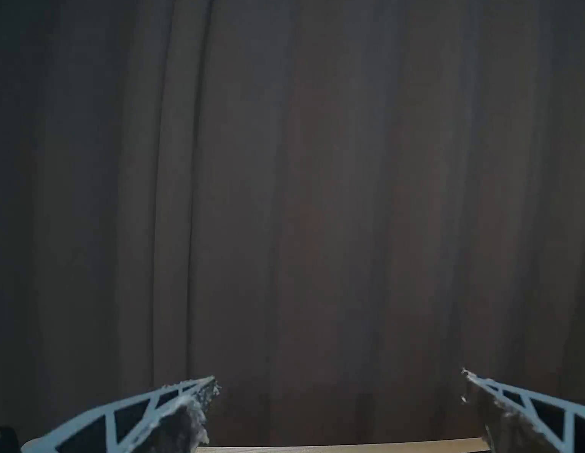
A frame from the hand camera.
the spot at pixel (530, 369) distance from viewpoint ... 91 centimetres
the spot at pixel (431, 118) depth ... 87 centimetres
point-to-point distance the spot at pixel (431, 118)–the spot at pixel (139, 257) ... 74 centimetres
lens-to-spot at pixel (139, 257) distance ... 82 centimetres
